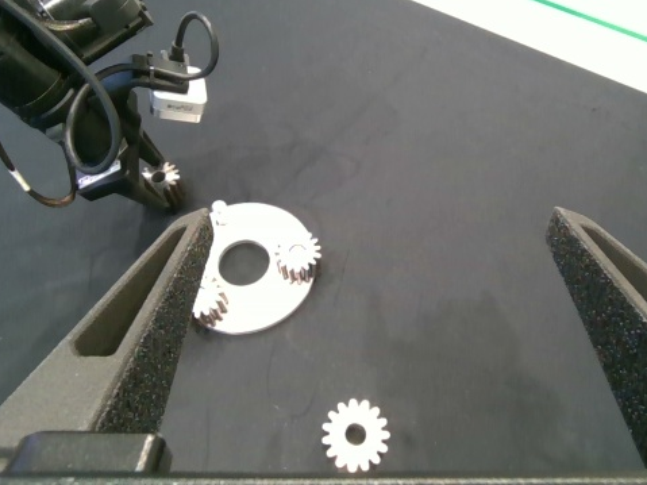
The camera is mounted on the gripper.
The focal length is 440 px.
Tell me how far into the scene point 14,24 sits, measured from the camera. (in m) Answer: About 0.291 m.
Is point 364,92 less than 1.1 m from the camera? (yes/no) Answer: yes
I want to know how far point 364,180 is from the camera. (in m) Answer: Its depth is about 0.483 m.
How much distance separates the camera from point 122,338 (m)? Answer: Estimated at 0.088 m.
